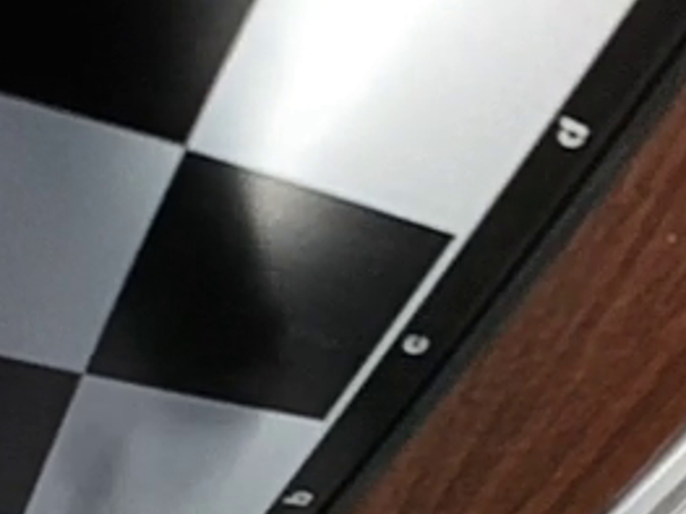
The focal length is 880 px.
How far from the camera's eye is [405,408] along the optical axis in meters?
0.111

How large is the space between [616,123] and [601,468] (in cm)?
9.5

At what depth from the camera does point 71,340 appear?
0.092m

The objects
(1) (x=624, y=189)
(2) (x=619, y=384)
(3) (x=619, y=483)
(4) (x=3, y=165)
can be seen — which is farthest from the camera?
(3) (x=619, y=483)

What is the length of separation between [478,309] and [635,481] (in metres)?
0.091

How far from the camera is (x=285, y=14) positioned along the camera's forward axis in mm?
74

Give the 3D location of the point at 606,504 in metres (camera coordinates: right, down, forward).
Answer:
(0.057, 0.052, 0.176)

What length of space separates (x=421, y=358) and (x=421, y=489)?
56 millimetres

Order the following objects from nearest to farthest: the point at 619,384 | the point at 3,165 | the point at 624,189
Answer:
the point at 3,165
the point at 624,189
the point at 619,384

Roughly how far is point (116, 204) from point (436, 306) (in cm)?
3.9

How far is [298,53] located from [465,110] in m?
0.018

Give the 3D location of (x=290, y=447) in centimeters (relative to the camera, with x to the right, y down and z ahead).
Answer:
(-0.7, 2.5, 11.2)

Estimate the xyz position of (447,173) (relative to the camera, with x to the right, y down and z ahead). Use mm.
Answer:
(11, -9, 89)

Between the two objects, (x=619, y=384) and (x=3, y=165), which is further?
(x=619, y=384)

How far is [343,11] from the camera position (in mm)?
75

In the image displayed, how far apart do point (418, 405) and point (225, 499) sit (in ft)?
0.099

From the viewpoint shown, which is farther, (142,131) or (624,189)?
(624,189)

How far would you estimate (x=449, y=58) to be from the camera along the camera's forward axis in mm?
80

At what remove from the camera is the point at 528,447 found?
0.153 m

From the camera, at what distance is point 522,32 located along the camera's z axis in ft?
0.262

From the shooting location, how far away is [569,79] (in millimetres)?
85

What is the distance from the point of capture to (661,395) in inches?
5.98

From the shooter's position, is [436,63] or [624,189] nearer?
[436,63]
